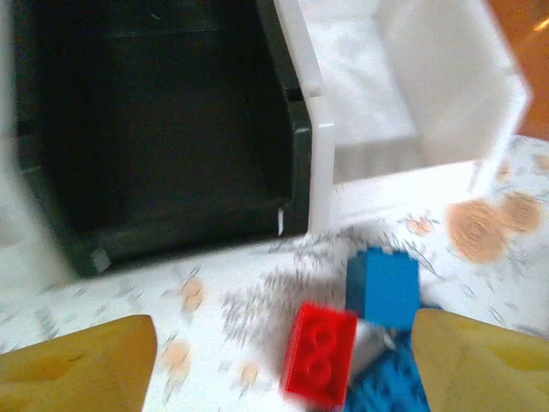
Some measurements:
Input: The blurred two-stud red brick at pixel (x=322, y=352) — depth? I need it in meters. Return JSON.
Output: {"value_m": 0.178}
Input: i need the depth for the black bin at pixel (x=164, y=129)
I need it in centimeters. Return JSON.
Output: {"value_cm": 21.8}
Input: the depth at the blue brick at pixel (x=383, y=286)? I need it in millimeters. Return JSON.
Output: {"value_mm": 181}
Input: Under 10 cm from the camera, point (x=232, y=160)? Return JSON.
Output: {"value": false}
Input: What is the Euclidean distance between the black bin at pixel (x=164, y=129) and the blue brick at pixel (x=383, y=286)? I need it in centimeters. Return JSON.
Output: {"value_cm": 16.6}
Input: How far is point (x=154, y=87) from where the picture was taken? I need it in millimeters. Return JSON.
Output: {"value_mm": 226}
